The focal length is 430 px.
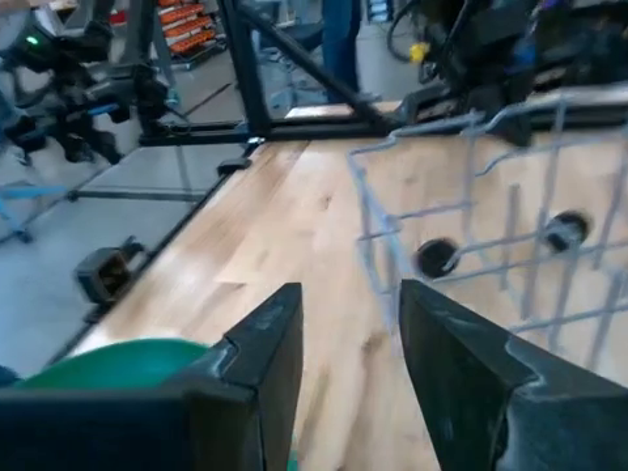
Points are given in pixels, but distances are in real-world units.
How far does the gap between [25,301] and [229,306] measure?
1.764m

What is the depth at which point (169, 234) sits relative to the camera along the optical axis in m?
0.566

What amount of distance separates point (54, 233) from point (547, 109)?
236.1 cm

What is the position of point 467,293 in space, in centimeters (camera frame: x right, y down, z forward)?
(14.3, 5.4, 39.7)

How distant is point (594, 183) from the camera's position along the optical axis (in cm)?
51.6

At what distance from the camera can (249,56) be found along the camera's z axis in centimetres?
72.3

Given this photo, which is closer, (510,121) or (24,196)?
(510,121)

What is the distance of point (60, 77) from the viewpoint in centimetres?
68.2

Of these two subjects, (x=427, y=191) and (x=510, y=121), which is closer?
(x=510, y=121)

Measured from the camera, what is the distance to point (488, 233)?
46.9cm

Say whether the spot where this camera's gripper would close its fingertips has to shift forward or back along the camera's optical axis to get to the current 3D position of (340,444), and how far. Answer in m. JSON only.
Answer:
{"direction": "forward", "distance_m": 0.184}

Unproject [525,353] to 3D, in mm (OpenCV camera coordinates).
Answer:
(35, 19, 70)

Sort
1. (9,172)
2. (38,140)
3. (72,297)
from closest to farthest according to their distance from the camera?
(38,140)
(72,297)
(9,172)

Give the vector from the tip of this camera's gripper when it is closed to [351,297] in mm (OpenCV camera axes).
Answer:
(28, 43, 307)

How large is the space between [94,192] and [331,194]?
244.2cm

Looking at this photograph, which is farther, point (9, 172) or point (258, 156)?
point (9, 172)

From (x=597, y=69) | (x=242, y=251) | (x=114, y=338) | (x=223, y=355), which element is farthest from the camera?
(x=597, y=69)

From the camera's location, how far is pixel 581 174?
0.538 m

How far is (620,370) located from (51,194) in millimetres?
2912

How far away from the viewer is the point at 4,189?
8.045 feet

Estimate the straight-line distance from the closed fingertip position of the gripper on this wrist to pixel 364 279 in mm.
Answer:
329

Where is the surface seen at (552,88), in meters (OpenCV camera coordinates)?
(0.273, -0.169, 0.486)

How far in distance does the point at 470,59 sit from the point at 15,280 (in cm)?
216.2

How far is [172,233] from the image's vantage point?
1.865 feet

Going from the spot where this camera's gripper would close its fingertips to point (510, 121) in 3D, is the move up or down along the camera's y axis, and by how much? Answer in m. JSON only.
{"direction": "up", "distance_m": 0.135}

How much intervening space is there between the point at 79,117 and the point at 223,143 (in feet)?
0.835

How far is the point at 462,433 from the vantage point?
0.242ft
